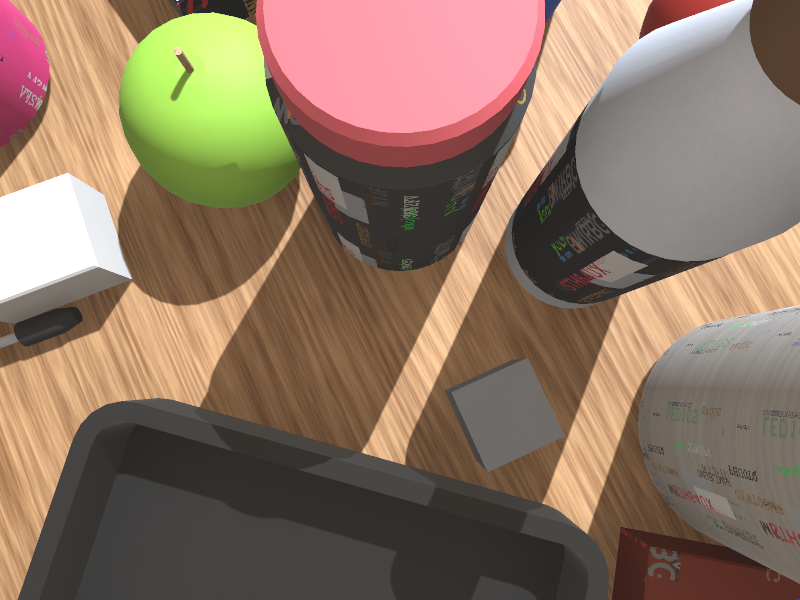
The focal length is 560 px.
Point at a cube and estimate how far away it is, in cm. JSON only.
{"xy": [504, 413], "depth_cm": 19.8}
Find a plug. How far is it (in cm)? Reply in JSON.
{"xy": [43, 327], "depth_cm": 22.2}
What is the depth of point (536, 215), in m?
0.18
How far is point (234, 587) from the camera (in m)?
0.21
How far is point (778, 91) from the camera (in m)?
0.09
